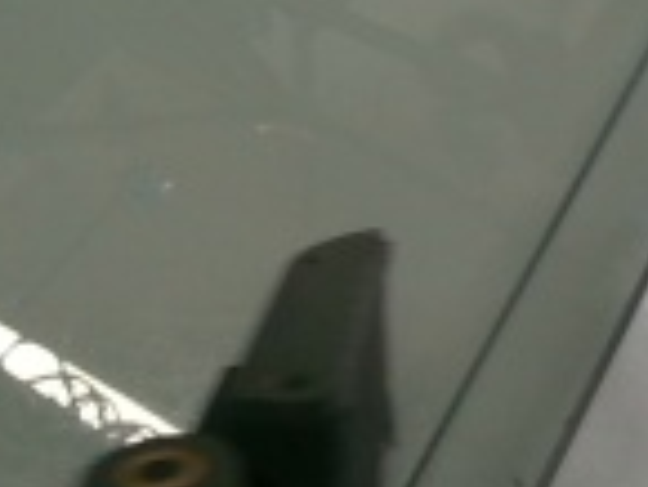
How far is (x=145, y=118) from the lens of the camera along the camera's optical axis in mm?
148

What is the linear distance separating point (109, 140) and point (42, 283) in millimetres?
23

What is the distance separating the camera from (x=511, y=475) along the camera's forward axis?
0.408 ft

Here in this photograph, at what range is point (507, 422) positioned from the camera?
0.415ft

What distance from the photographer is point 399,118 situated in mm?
141

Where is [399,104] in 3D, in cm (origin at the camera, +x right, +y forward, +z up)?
(1.2, 14.2, 2.0)

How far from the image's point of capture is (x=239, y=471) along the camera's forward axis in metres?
0.071

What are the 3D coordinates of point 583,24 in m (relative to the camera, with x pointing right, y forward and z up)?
(0.038, 0.139, 0.032)

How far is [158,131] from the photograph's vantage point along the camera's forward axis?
14.7 cm

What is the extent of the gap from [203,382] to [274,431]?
0.065 m

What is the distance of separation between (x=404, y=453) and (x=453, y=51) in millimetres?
58

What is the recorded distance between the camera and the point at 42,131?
0.495 feet

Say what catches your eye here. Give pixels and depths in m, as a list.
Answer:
- lid [78, 64]: 0.153 m

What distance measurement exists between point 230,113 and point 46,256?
3.3 cm

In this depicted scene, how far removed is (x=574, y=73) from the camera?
0.452ft
